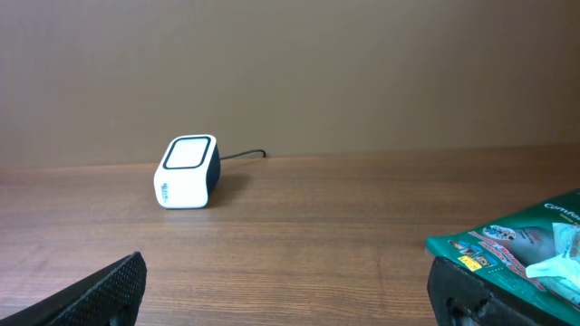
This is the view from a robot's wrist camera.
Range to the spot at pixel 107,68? Somewhere near 60.2 cm.
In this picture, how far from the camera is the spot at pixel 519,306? About 6.3 cm.
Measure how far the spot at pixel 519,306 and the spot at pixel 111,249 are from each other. It's about 47.1 cm.
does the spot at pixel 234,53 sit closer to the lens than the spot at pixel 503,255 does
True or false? False.
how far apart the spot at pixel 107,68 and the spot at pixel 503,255 That's roughly 73.3 cm.
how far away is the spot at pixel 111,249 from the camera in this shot 41.3 cm, roughly.
